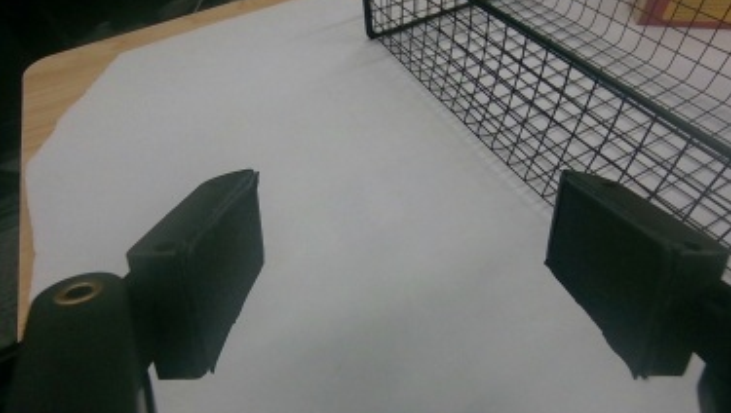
viewer distance to the point at <312, 168> = 9.6 inches
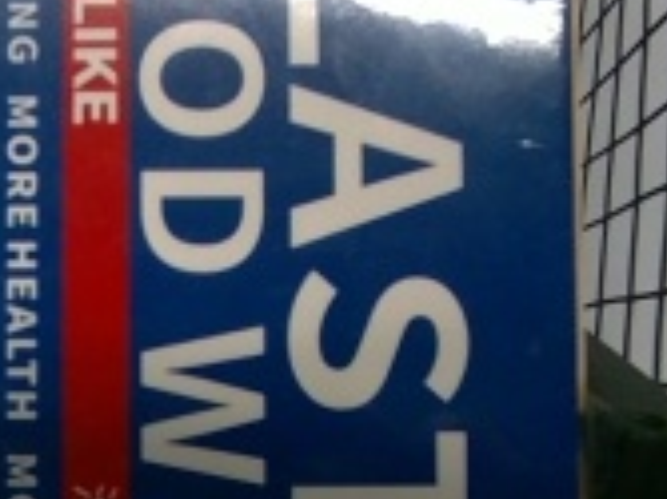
viewer distance to the point at <333, 201> = 2.9 inches
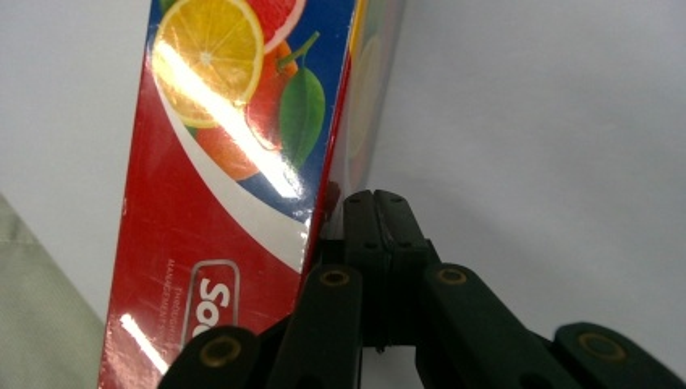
viewer distance to the point at <665, 78> = 5.3 inches
